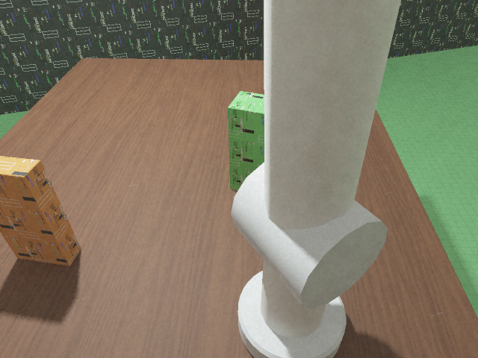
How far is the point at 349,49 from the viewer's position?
19.5cm

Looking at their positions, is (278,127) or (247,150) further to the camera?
(247,150)

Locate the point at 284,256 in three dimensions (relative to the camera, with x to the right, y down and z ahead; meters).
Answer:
(0.039, 0.066, 0.304)

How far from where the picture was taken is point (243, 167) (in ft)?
2.060

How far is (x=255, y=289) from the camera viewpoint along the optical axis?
0.468 meters

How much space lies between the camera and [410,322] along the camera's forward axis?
0.468m

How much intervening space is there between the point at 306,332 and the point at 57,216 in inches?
14.37

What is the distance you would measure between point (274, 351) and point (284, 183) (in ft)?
0.771

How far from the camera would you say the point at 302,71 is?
20.9 cm

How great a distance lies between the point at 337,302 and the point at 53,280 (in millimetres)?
403

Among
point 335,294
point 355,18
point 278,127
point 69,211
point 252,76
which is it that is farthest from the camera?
point 252,76

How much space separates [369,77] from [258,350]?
331 millimetres

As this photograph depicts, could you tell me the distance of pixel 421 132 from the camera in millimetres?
2541

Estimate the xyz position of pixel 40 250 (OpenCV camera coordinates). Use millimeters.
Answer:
(-293, 107, 528)

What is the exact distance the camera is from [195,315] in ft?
1.568

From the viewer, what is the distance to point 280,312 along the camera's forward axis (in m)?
0.390

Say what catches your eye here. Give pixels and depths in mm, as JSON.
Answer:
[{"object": "box", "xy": [33, 214], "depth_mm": 472}]

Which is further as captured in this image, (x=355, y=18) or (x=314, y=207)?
(x=314, y=207)
